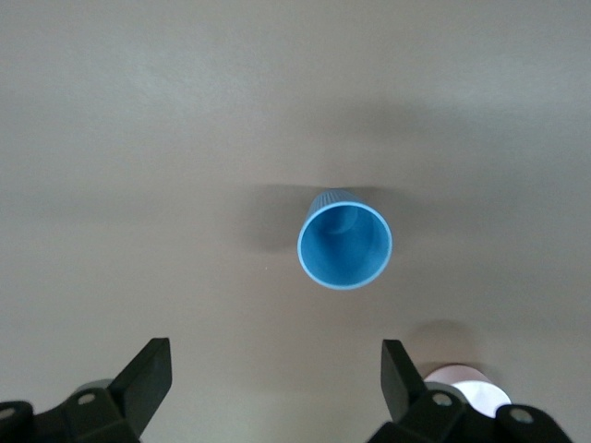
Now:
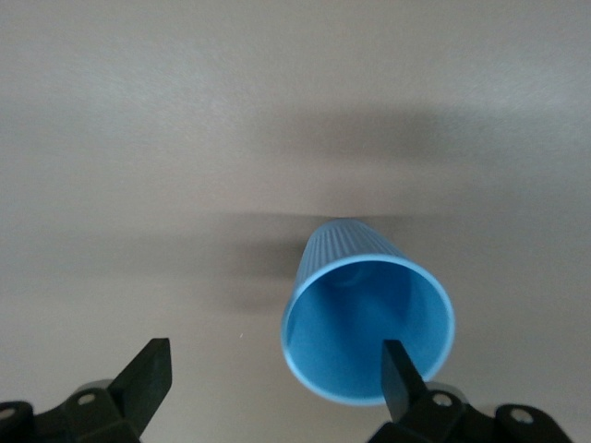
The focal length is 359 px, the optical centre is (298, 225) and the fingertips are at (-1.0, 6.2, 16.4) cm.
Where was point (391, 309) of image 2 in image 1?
[362, 244]
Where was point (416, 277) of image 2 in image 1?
[375, 219]
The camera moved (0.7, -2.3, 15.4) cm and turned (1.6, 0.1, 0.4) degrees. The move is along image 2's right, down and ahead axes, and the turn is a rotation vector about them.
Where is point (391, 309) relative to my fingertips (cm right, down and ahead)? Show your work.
In image 1: (362, 244)
Lens distortion: small
Without the rotation = (362, 244) rotated by (-1.6, -0.1, -0.4) degrees = (362, 254)
Parallax in y = 254 - 309 = -55 px
Pixels from centre = 254 - 225 = 29 px
Depth = (focal length · move down - pixels from centre · move ahead) / parallax = (359 · (-2.3) - 29 · 15.4) / (-55) = (-825.7 - 446.6) / (-55) = -1272.3 / (-55) = 23.1 cm
Right of the camera = (x - centre x) · depth / focal length = (391 - 298) · 23.1 / 359 = 6.0 cm
Down from the camera = (y - centre y) · depth / focal length = (309 - 225) · 23.1 / 359 = 5.4 cm
From the fingertips = (right, down, depth) - fingertips = (6.0, 5.4, 23.1) - (-1.0, 6.2, 16.4) = (7.0, -0.8, 6.7) cm
Would the fingertips close on that exact spot? no
